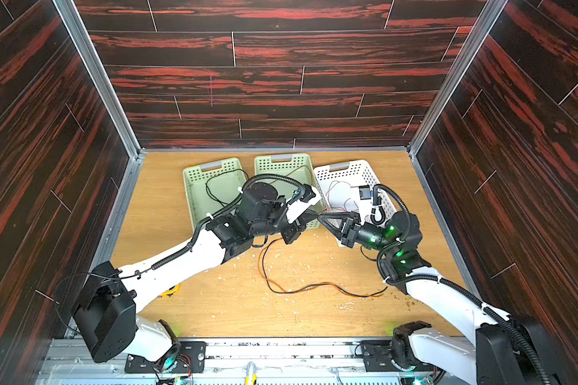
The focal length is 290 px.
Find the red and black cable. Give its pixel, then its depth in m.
(303, 165), 1.118 m
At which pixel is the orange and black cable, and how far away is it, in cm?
(380, 292), 85.7 cm
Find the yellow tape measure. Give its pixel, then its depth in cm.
(173, 290), 84.9 cm
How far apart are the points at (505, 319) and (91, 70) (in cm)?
119.2
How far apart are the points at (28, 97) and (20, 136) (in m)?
0.099
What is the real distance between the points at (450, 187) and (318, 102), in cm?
55.0
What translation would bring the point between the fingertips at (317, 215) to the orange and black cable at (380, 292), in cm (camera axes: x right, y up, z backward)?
20.7, -24.0, -11.1
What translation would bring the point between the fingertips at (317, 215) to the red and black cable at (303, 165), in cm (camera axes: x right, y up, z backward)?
1.7, 14.5, -37.2
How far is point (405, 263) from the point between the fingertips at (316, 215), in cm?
22.1
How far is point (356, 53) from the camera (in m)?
0.916
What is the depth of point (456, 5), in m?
0.814
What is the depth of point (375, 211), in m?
0.700
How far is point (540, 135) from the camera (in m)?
0.685
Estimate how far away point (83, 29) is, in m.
0.866
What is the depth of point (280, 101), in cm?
105.0
